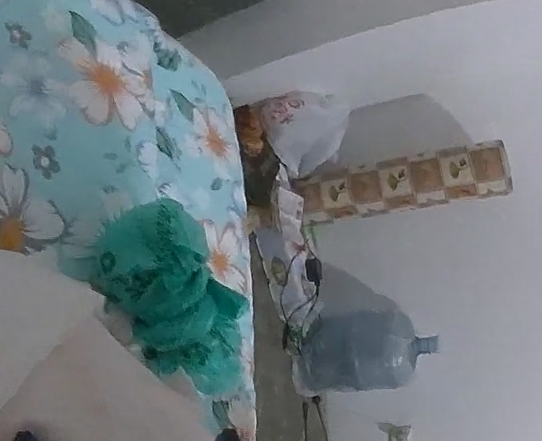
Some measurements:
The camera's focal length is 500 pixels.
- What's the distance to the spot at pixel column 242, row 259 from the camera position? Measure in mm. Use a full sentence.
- The spot at pixel column 242, row 259 sits 408 mm from the camera.
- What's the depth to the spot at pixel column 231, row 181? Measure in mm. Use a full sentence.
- The z-distance from the camera to the spot at pixel column 231, row 181 is 419 mm.
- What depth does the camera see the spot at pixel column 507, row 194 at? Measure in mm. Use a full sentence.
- The distance from the camera to the spot at pixel column 507, row 194 comes out to 1411 mm.
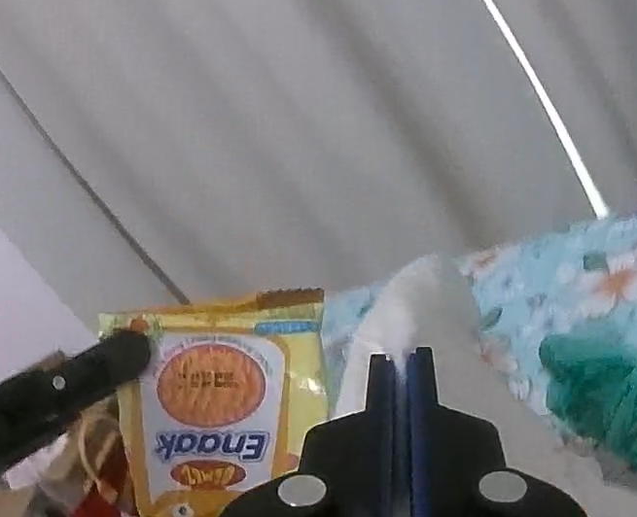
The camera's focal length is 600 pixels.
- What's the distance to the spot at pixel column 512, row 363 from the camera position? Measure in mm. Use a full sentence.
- The spot at pixel column 512, row 363 sits 400 mm from the camera.
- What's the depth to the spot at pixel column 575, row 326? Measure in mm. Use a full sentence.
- The z-distance from the camera to the spot at pixel column 575, row 326 is 388 mm.
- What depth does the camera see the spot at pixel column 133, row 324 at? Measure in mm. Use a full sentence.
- The distance from the camera to the spot at pixel column 133, row 324 comes out to 245 mm.
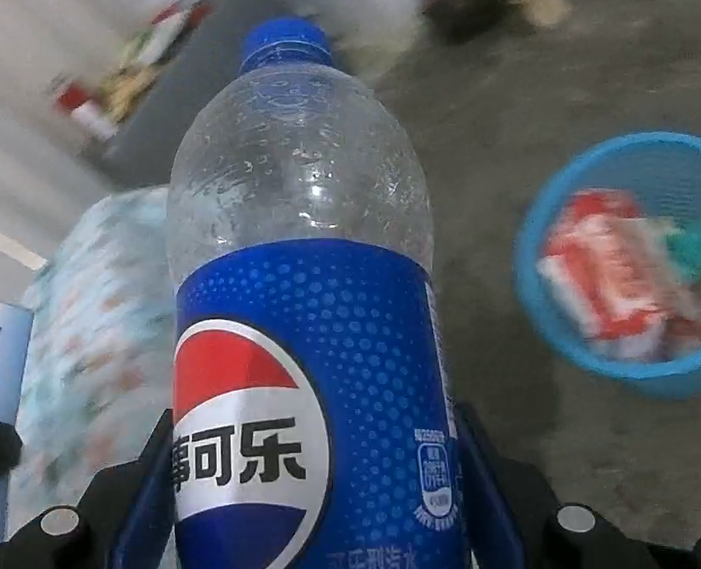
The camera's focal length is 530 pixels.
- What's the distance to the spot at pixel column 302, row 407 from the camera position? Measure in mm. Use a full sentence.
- The spot at pixel column 302, row 407 sits 86 mm from the camera.
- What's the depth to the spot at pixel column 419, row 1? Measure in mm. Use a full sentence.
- The z-distance from the camera to the spot at pixel column 419, row 1 is 1205 mm.
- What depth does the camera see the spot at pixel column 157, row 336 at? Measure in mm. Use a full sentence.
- The distance from the camera to the spot at pixel column 157, row 336 comes out to 378 mm.
